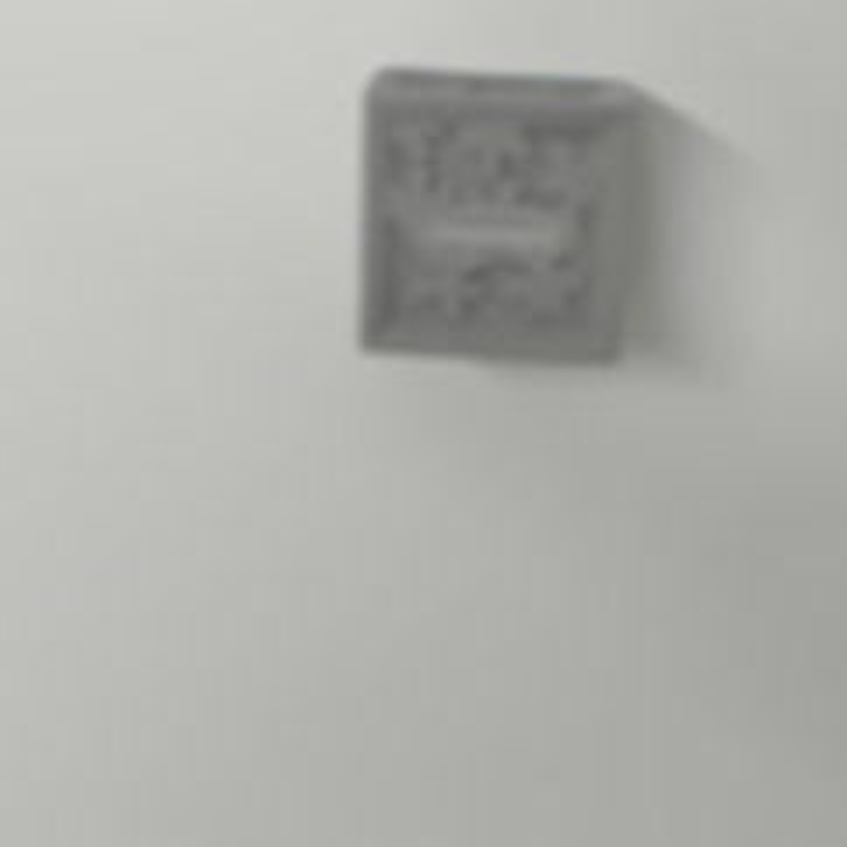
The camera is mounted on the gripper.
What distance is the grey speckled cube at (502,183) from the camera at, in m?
0.356
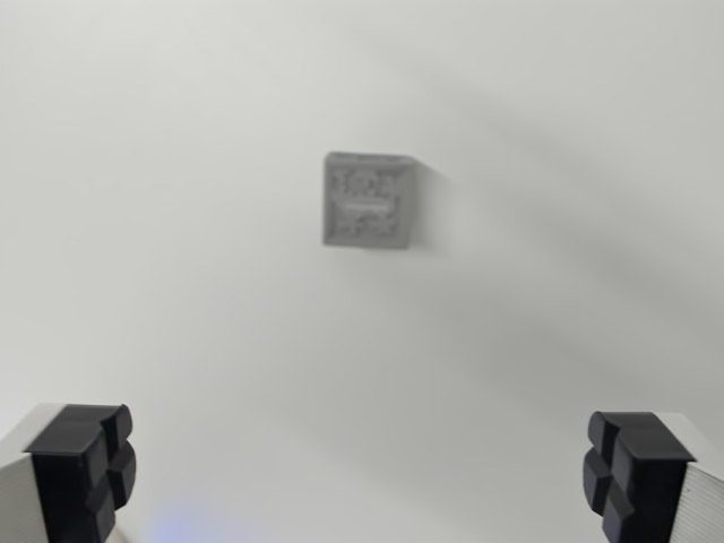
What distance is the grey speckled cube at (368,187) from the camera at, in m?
0.349
